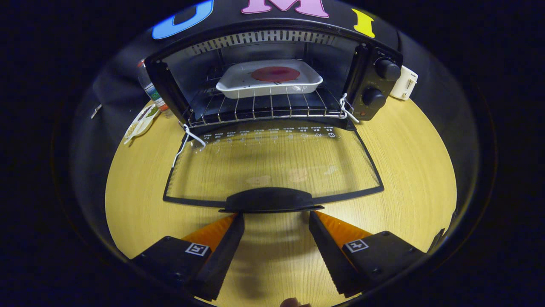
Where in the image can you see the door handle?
(269, 199)

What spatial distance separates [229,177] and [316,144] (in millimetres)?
138

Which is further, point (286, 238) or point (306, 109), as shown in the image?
point (306, 109)

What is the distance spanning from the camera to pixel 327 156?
0.190 m

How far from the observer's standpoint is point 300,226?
0.466ft

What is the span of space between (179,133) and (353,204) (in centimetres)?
34.6

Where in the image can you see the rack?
(264,106)

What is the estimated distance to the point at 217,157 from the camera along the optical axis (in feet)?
0.635

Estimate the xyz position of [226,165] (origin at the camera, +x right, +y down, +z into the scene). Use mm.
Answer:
(-71, 15, 186)

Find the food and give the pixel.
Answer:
(274, 73)

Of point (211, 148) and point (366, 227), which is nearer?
point (366, 227)

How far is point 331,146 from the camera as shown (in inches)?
7.92

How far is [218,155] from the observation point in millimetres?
195

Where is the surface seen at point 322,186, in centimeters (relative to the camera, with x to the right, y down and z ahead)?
(6.0, 4.5, 16.5)

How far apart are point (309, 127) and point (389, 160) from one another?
16.3cm

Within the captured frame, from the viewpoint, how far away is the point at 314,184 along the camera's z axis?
167 millimetres

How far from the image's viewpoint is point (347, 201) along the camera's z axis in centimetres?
15.5

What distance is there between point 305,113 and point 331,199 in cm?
14.1

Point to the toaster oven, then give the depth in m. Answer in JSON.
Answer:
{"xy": [374, 81], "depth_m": 0.130}

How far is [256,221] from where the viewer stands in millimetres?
147
